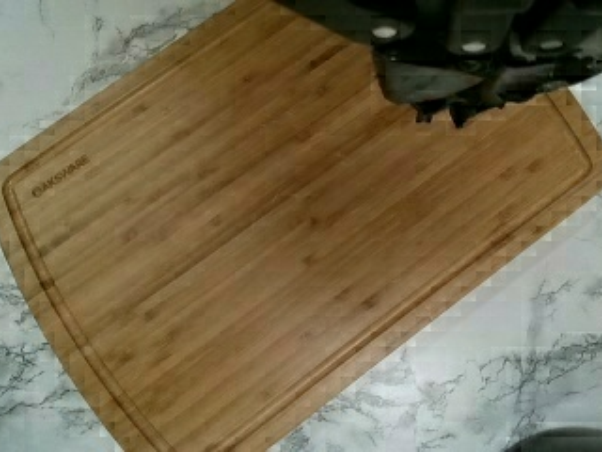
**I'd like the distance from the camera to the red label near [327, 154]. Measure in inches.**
I can't see the red label here.

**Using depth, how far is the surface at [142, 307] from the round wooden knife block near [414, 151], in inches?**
The camera can't see the round wooden knife block from here.

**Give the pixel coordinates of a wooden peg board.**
I can't find the wooden peg board in this picture.

